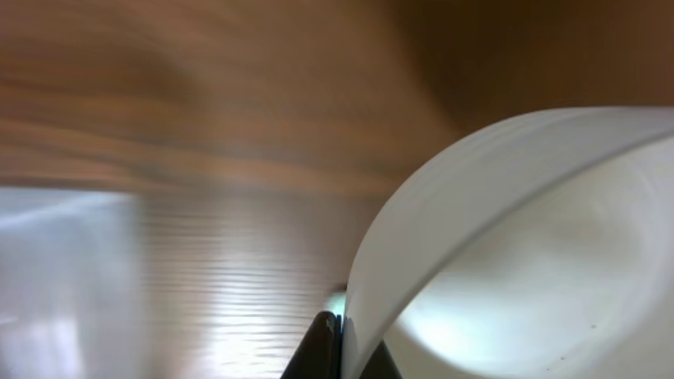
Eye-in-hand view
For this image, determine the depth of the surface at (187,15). About 21.9 cm.
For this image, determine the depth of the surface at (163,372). About 25.9 cm.
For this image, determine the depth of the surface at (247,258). About 24.6 cm.
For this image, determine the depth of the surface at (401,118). About 23.4 cm.
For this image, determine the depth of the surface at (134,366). About 25.7 cm.
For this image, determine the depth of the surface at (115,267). About 24.4 cm.
